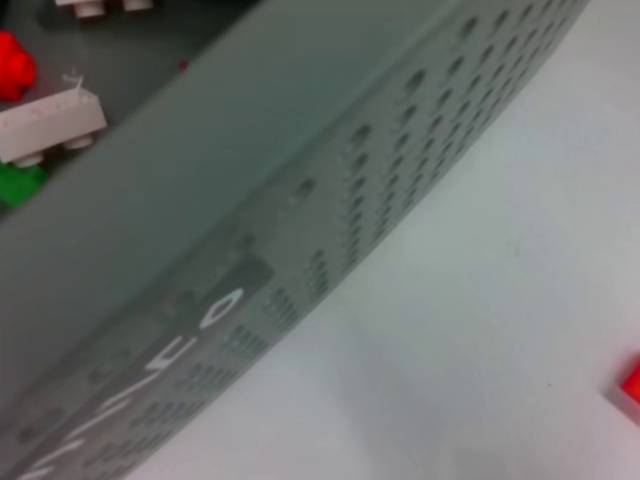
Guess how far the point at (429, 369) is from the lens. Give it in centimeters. 19.6 centimeters.
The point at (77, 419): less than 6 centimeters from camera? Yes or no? No.
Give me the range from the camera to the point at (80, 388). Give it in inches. 3.0 inches.
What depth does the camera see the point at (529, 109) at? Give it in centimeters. 21.2 centimeters.
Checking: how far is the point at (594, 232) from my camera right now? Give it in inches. 8.0 inches.
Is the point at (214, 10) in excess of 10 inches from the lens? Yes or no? No.
